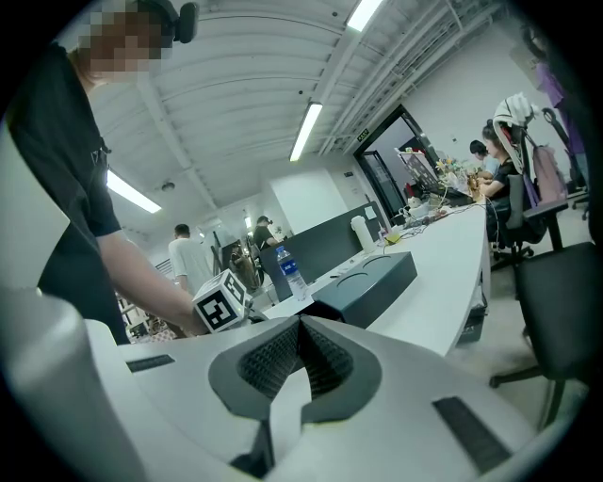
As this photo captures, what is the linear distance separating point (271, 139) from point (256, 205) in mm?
2068

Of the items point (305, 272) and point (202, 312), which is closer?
point (202, 312)

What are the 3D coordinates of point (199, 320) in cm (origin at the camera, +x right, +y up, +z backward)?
(-17.7, -13.1, -19.7)

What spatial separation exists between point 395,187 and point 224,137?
4409 millimetres

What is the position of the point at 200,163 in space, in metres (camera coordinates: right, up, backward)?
(-1.625, 1.294, -1.803)

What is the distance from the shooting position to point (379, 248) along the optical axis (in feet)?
2.348

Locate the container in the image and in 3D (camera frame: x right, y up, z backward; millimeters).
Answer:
(372, 278), at (156, -75, -293)

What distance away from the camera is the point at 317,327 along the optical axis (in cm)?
8.7

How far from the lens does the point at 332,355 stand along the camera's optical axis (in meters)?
0.068

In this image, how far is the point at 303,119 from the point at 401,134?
263.2 centimetres

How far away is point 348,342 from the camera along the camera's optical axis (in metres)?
0.066

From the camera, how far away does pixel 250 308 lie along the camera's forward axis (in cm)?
26.0

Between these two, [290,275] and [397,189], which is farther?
[397,189]

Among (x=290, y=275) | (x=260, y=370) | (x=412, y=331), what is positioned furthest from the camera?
(x=290, y=275)

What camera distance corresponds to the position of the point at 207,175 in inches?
87.04

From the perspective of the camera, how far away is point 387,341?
6.3cm

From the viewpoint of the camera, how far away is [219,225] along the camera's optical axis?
3.576m

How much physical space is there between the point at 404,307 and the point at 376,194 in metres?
4.363
